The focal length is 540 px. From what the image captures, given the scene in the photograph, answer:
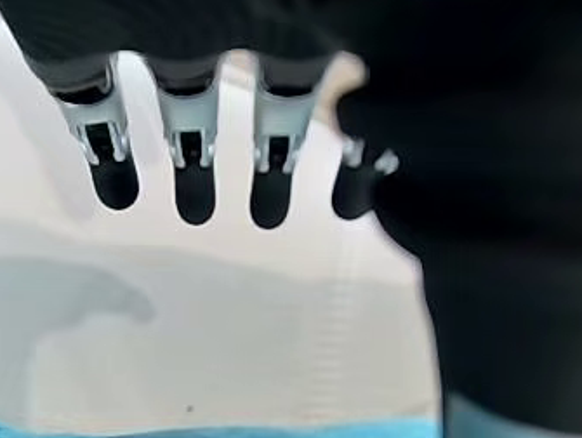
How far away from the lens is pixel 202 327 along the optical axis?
0.874 ft

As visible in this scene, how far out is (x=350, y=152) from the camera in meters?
0.144

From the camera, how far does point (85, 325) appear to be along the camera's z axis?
0.783ft

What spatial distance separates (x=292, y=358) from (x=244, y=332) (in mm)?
35

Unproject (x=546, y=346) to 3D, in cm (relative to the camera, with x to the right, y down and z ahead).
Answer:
(2.5, 1.2, 5.2)

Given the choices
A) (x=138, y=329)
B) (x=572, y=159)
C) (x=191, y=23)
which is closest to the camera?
(x=572, y=159)

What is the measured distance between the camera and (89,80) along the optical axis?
0.432ft

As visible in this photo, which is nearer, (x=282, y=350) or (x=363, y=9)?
(x=363, y=9)

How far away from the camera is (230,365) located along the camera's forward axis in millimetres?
274

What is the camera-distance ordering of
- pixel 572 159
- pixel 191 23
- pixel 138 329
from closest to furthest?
pixel 572 159, pixel 191 23, pixel 138 329

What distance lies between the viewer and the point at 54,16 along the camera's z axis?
87 mm

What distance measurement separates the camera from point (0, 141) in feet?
0.730

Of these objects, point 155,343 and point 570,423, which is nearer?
point 570,423

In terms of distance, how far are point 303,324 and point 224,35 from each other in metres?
0.226

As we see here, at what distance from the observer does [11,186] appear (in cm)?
22.4

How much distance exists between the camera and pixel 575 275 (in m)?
0.051

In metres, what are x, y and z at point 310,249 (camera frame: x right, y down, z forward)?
(0.010, 0.017, 0.297)

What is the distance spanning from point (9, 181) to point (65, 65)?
13.7 centimetres

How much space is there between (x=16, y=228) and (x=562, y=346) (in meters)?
0.223

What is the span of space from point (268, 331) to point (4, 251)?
0.132 m

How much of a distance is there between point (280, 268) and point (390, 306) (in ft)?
0.269

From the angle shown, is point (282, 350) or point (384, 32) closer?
point (384, 32)

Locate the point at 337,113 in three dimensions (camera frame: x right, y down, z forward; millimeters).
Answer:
(6, -12, 69)
